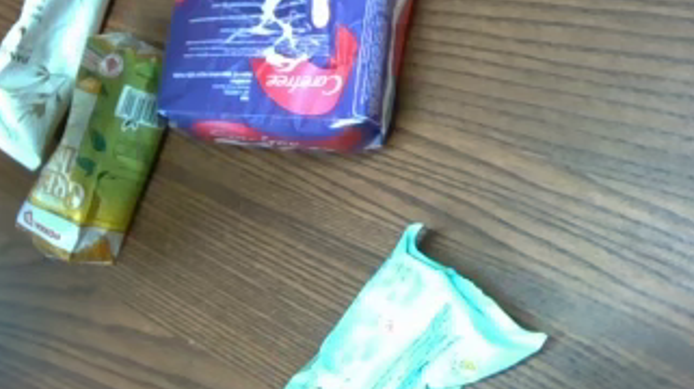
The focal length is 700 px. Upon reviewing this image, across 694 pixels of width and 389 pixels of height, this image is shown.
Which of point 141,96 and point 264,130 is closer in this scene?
point 264,130

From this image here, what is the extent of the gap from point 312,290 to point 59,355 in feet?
0.61

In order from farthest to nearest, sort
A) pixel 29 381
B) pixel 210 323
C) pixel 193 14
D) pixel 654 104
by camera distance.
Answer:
pixel 29 381 → pixel 210 323 → pixel 193 14 → pixel 654 104

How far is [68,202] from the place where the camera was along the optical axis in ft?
1.32

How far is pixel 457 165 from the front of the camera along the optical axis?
351 mm

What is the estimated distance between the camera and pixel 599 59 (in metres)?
0.33

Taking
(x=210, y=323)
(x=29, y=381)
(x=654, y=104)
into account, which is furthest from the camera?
(x=29, y=381)

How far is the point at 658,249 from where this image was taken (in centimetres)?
30.7

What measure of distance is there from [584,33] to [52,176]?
300mm

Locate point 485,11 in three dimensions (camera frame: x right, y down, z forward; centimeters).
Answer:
(7.0, -9.3, 35.5)

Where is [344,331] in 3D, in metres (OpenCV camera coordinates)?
(-0.001, 0.065, 0.338)

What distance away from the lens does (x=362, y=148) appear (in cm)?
35.7

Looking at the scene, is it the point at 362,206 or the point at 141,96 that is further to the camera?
the point at 141,96

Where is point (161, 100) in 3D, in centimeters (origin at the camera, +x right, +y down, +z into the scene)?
(-9.8, -5.0, 36.6)

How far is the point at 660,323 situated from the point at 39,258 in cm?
37.4

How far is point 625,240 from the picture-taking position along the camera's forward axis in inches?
12.33

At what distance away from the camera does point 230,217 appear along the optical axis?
1.326ft

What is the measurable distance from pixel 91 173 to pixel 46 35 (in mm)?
103

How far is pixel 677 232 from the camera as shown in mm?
305

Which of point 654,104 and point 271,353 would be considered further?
point 271,353

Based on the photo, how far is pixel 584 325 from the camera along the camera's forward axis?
0.32 m

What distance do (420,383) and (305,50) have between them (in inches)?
6.35
